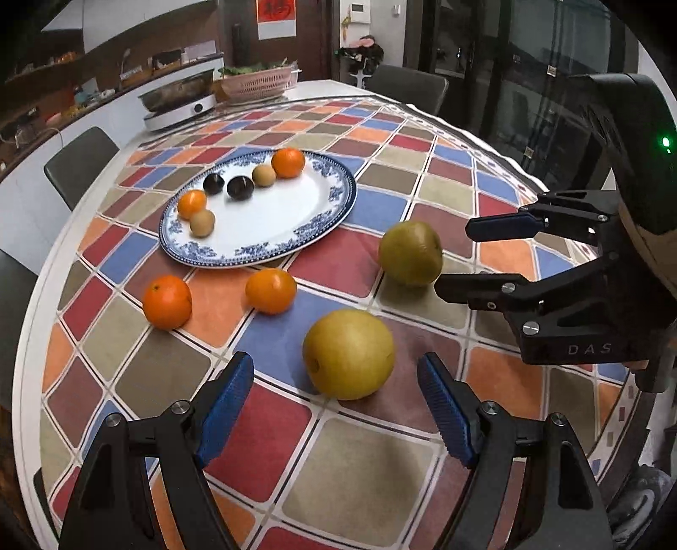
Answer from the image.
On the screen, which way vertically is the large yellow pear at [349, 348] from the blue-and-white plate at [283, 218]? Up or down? down
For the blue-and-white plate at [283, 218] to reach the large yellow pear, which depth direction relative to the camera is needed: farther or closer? closer
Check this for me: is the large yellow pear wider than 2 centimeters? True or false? true
